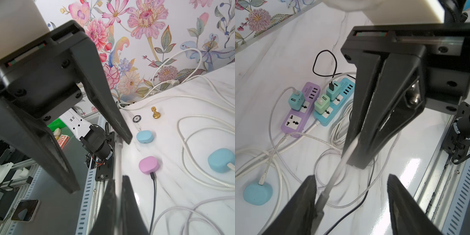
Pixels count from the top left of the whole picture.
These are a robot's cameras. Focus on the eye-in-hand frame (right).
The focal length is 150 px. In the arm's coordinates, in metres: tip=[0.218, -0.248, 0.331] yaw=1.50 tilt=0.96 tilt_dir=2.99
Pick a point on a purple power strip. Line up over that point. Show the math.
Purple power strip: at (299, 112)
Where the gripper would land: (339, 184)
Error right in the picture ≈ -0.120 m
Error up in the picture ≈ 0.169 m
Picture right, in the arm's axes = (cos(yaw), sin(yaw)) = (cos(1.50), sin(1.50)) = (0.071, 0.997)
Picture up, in the arm's axes = (-sin(yaw), cos(yaw)) = (-0.997, 0.071)
Move = error right × picture right + error up × picture up = -0.120 × (0.071, 0.997) + 0.169 × (-0.997, 0.071) = (-0.177, -0.108) m
New position = tip + move = (0.218, -0.248) + (-0.177, -0.108) = (0.041, -0.356) m
Distance to move = √((-0.177)² + (-0.108)²) = 0.207 m
Lined up before the move (within 0.02 m)? 0.207 ≥ 0.02, so no
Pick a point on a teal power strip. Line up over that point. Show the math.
Teal power strip: at (337, 101)
Where the gripper would land: (339, 184)
Error right in the picture ≈ -0.014 m
Error up in the picture ≈ 0.209 m
Picture right, in the arm's axes = (cos(yaw), sin(yaw)) = (cos(1.50), sin(1.50)) = (0.071, 0.997)
Picture up, in the arm's axes = (-sin(yaw), cos(yaw)) = (-0.997, 0.071)
Move = error right × picture right + error up × picture up = -0.014 × (0.071, 0.997) + 0.209 × (-0.997, 0.071) = (-0.209, 0.001) m
New position = tip + move = (0.218, -0.248) + (-0.209, 0.001) = (0.009, -0.247) m
Distance to move = √((-0.209)² + 0.001²) = 0.209 m
Lined up before the move (within 0.02 m)? 0.209 ≥ 0.02, so no
